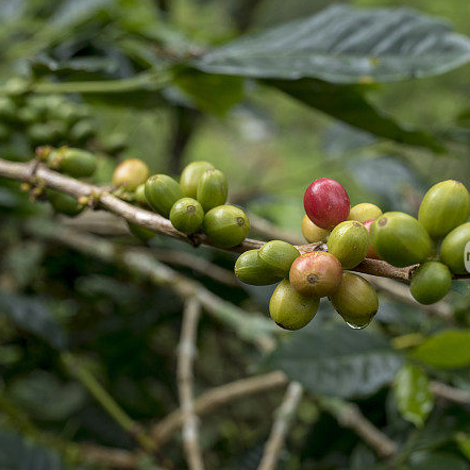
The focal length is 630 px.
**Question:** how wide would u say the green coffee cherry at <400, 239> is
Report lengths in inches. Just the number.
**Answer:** 0.5

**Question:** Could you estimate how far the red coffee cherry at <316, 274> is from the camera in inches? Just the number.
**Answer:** 6.1

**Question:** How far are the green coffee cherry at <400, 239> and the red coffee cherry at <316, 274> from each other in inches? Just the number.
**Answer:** 0.9

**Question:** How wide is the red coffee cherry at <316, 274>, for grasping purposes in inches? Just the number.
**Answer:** 0.5

